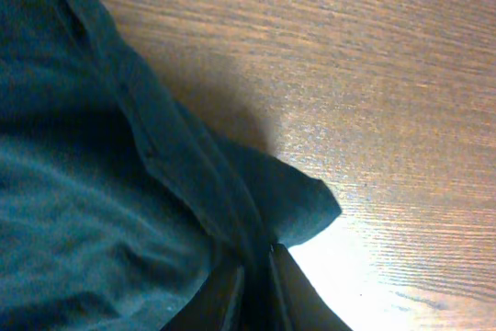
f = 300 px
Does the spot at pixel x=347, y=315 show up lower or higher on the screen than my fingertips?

lower

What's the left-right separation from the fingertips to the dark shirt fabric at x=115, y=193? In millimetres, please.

72 mm left

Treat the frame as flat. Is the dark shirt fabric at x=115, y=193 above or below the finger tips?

above

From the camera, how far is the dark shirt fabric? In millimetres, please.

about 151 mm

